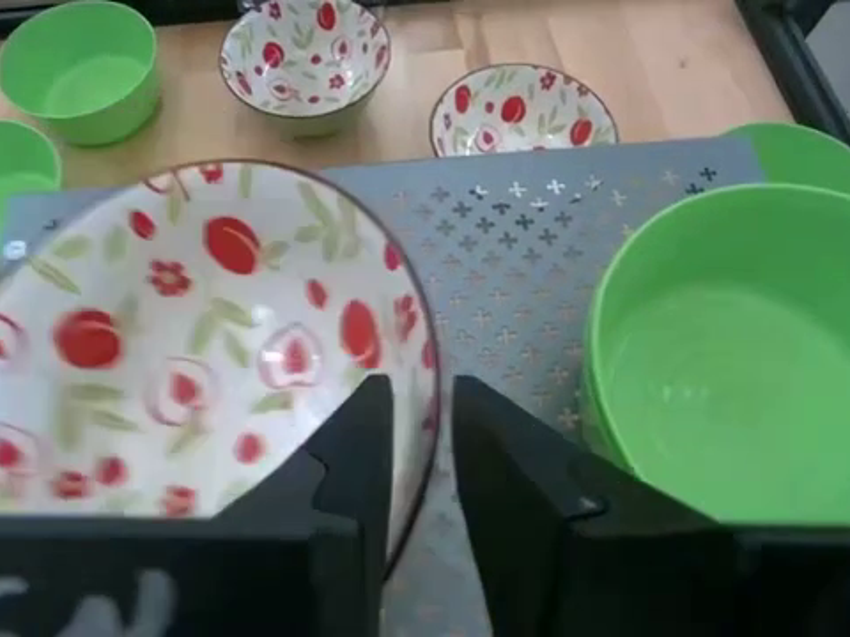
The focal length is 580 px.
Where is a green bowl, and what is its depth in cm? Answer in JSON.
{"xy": [75, 73], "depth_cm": 48.7}
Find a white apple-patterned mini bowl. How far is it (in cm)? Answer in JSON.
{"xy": [516, 107], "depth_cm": 41.8}
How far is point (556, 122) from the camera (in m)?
0.410
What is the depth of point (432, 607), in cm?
19.4
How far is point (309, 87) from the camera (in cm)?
46.5
